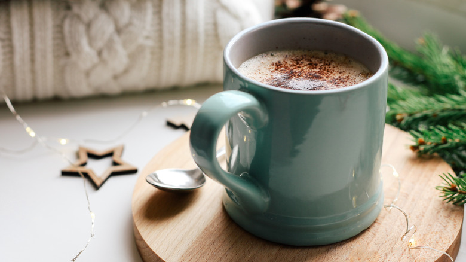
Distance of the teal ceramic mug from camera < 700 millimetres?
Yes.

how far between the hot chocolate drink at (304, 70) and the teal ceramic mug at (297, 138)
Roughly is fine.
About 64 millimetres.

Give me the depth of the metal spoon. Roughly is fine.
About 417 millimetres.

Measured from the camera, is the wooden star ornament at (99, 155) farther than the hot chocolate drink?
Yes.

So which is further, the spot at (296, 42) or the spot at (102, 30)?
The spot at (102, 30).

